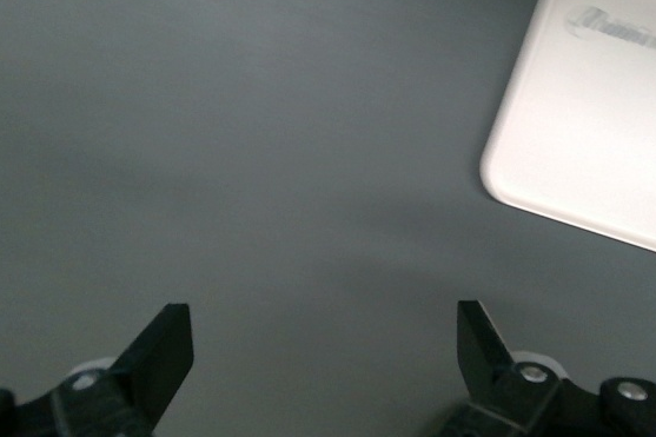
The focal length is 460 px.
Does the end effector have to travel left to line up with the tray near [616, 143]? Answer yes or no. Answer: no
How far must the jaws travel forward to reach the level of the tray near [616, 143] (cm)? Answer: Something like 25cm.
